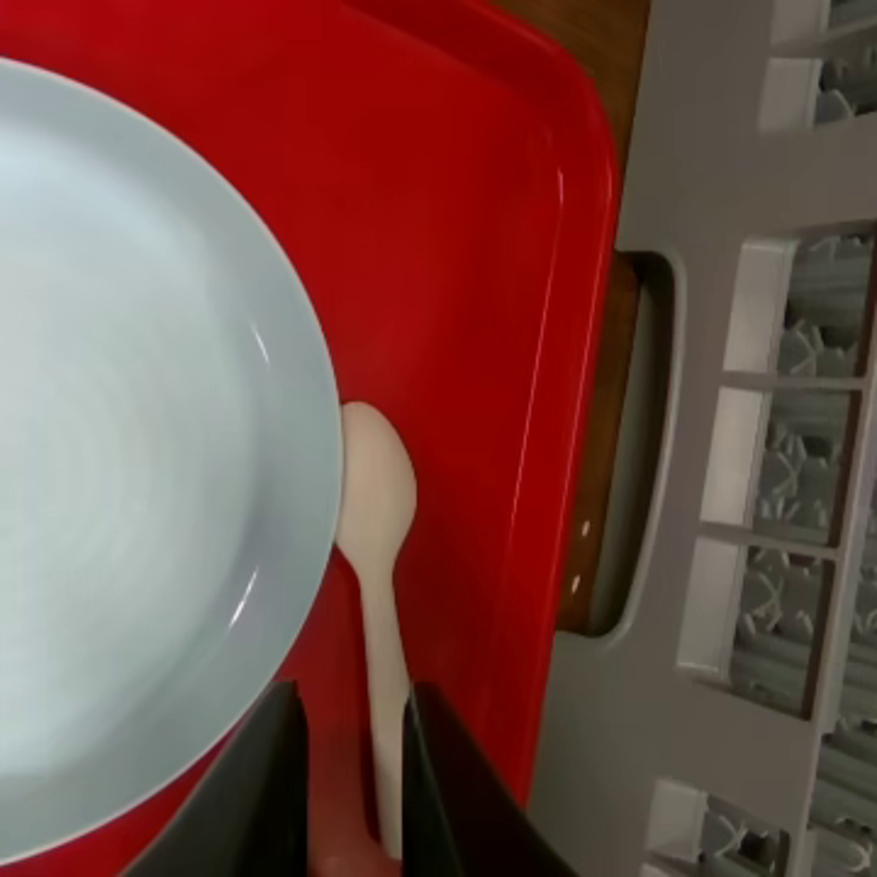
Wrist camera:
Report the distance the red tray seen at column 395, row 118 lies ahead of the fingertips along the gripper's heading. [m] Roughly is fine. 0.20 m
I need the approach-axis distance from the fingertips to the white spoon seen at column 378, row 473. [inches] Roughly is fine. 6 in
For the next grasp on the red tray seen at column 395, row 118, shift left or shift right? right
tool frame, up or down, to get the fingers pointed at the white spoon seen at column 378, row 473 down
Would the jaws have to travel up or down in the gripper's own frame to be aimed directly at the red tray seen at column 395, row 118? up
